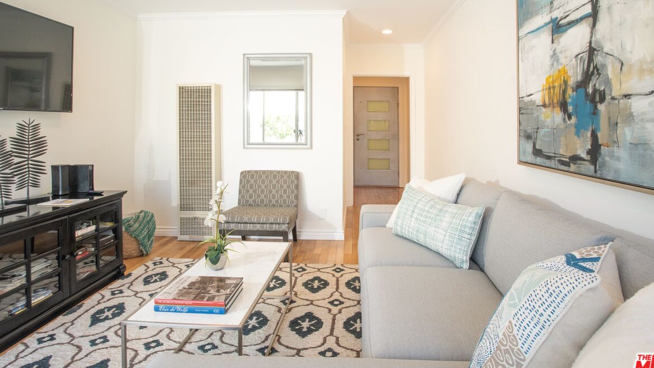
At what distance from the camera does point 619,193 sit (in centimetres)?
160

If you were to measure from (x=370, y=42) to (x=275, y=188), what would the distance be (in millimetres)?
2769

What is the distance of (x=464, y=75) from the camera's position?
11.9ft

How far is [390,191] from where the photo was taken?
7.83 metres

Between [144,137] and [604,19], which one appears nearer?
[604,19]

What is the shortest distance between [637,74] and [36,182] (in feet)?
10.5

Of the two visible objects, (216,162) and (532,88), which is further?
(216,162)

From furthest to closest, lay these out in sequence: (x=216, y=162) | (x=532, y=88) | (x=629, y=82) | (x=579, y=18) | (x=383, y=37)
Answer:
(x=383, y=37)
(x=216, y=162)
(x=532, y=88)
(x=579, y=18)
(x=629, y=82)

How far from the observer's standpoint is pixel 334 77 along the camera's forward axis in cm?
420

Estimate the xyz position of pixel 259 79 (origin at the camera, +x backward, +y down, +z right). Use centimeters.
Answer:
(-424, -113, -74)

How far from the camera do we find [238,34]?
167 inches

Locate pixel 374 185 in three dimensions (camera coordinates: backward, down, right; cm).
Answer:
(-840, 2, 102)

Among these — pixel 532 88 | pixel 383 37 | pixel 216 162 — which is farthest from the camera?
pixel 383 37

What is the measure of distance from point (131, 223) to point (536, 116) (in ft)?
10.8

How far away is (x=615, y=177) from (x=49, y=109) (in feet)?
11.4

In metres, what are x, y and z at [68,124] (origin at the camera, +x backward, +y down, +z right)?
(-3.26, -0.50, -2.18)

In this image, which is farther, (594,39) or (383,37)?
(383,37)

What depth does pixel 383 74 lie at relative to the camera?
18.8ft

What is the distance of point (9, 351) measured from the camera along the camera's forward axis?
1.97 metres

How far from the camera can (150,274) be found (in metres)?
3.10

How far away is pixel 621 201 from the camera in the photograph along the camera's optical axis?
1583 mm

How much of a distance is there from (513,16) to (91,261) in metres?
3.27

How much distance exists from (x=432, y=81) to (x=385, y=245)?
336cm
